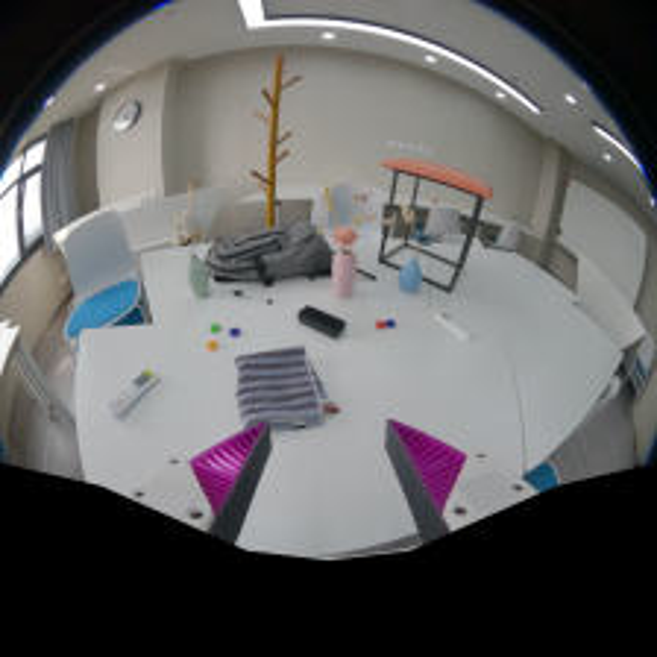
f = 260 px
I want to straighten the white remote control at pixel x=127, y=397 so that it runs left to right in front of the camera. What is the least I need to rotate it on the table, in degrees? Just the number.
60
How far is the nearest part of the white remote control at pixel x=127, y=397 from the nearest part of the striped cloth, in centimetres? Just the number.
20.4
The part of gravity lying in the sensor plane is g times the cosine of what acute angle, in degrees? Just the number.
40
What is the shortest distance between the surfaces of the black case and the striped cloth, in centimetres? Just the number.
10.2
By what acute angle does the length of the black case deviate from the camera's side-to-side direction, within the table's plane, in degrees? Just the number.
31
